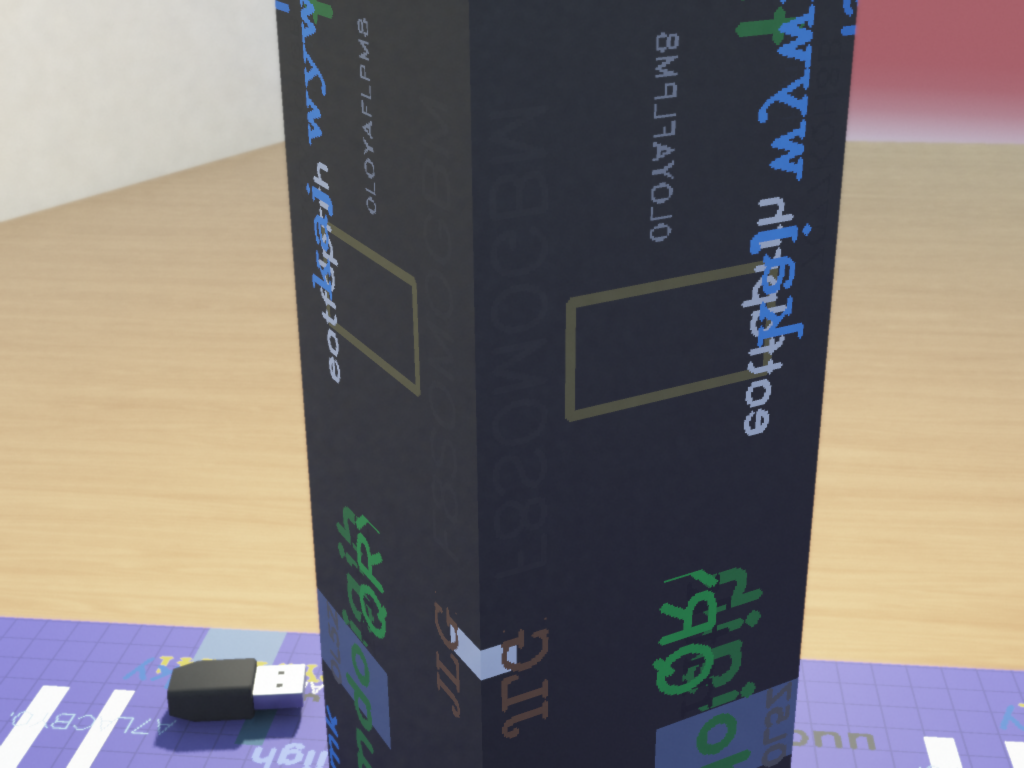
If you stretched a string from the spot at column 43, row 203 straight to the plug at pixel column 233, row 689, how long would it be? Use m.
3.80
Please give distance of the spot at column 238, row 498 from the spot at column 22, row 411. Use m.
0.59
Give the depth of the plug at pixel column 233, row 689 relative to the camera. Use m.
0.33
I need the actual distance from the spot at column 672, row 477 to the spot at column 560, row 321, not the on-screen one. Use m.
0.04
